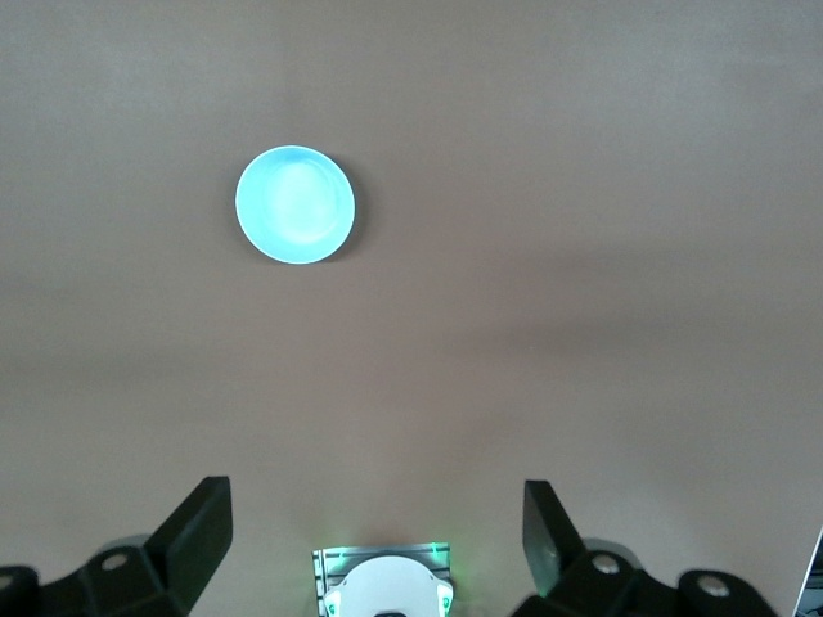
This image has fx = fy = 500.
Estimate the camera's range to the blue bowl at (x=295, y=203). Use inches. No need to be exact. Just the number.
22

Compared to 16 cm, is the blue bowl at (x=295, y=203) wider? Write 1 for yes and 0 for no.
0

